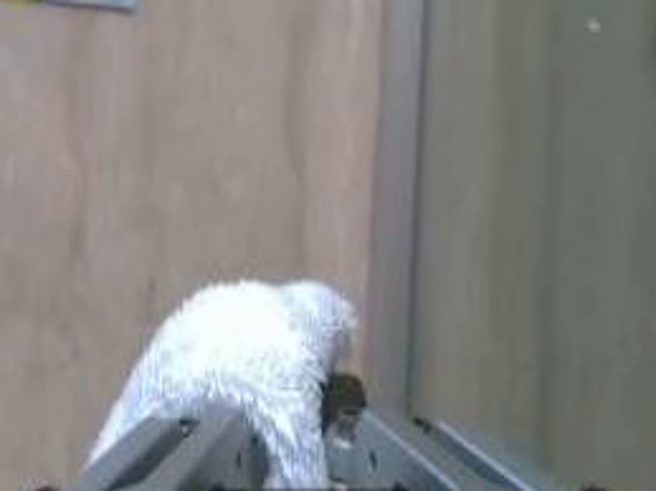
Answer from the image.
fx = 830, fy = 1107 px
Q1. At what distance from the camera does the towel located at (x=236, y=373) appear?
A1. around 178 mm

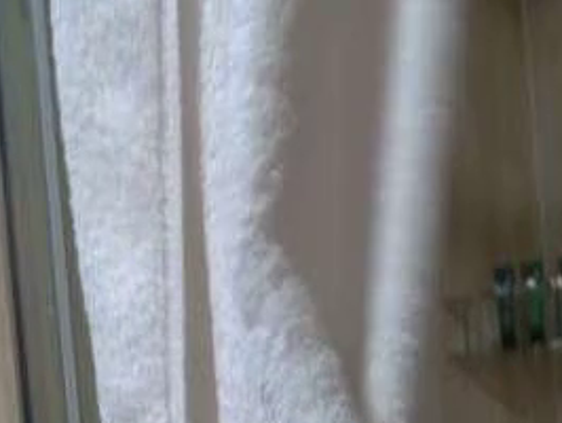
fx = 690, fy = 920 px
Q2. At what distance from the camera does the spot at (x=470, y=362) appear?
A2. around 1132 mm

